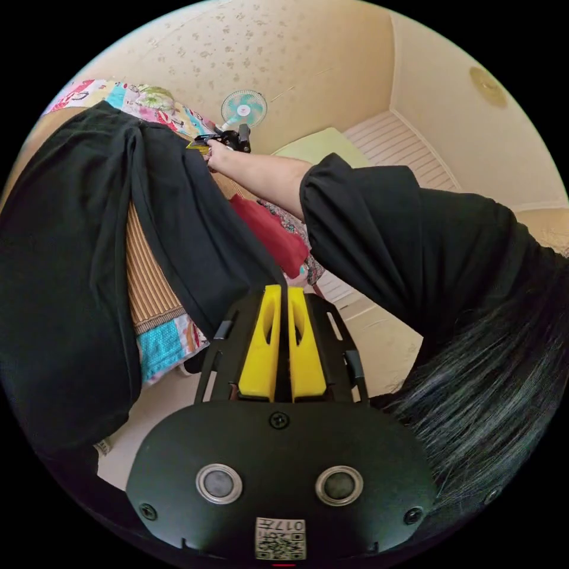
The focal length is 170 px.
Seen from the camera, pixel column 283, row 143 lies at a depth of 165.8 cm.
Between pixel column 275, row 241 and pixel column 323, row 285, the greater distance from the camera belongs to pixel column 323, row 285.
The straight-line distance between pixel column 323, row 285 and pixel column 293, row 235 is 212.2 cm.
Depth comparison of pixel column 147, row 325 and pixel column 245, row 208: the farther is pixel column 245, row 208.
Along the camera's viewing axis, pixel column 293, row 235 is 66.8 cm out.
